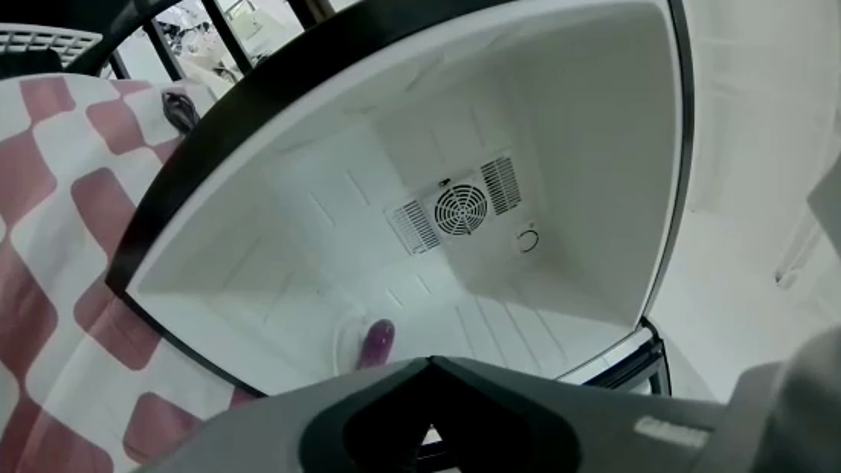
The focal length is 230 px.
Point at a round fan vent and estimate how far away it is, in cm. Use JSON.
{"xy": [460, 211], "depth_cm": 35.7}
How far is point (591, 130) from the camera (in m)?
0.183
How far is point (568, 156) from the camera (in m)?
0.239
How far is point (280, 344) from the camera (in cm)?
23.5
